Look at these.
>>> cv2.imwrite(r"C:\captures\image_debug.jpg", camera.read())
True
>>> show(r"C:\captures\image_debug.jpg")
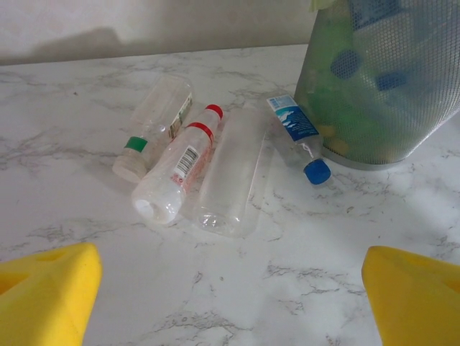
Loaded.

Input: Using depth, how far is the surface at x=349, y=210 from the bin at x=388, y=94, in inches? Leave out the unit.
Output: 6.2
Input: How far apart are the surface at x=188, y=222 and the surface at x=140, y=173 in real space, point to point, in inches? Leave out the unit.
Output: 3.4
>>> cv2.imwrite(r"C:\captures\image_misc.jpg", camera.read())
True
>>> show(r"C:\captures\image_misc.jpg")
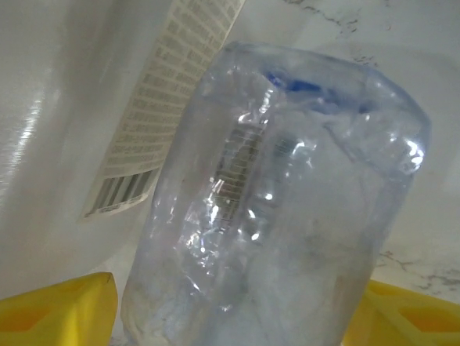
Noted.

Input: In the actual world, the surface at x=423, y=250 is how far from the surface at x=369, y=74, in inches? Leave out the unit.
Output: 2.2
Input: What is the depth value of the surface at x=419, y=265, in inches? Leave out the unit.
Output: 3.7
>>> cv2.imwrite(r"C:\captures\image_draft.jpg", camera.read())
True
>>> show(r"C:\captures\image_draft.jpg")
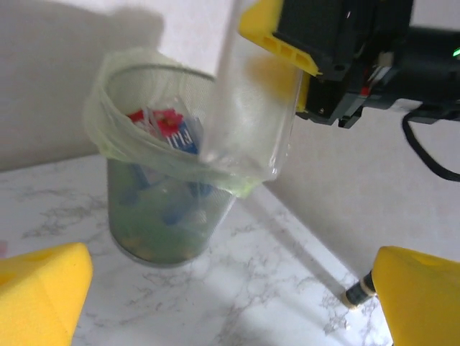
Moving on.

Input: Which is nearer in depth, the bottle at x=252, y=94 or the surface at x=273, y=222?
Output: bottle at x=252, y=94
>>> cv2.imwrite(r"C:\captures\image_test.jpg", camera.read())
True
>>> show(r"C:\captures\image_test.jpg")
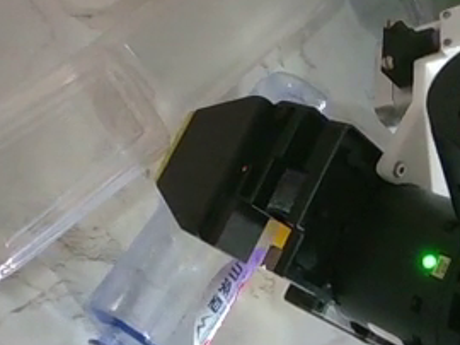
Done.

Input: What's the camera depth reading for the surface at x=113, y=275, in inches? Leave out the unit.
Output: 11.5
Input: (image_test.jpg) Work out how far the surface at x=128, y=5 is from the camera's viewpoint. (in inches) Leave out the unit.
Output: 13.8
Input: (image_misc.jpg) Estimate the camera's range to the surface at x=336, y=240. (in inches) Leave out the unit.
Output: 3.7
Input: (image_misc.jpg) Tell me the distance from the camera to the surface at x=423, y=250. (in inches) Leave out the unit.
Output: 3.7
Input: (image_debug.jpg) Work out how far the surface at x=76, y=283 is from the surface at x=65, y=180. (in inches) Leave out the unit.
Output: 13.2
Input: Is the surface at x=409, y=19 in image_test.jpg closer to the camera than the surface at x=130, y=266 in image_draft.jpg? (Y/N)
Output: Y.
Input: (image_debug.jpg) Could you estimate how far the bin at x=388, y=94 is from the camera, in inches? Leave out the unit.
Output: 12.7
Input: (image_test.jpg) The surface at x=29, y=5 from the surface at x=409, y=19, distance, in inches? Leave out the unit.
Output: 9.0
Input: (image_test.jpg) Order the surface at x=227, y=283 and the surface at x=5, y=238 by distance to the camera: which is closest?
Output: surface at x=5, y=238
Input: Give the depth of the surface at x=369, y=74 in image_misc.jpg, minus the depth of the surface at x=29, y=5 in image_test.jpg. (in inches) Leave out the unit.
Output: -9.0
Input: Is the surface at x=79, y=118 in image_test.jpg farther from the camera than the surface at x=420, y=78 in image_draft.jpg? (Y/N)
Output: Y.
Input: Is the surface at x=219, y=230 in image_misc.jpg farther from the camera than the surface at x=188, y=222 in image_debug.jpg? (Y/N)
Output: N.
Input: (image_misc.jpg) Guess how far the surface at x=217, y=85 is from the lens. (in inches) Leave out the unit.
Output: 4.0
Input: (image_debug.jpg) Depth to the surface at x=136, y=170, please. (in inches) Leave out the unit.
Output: 13.8
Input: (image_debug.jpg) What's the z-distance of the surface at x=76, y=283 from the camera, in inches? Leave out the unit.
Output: 3.2
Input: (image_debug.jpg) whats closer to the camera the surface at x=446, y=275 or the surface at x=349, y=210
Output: surface at x=446, y=275
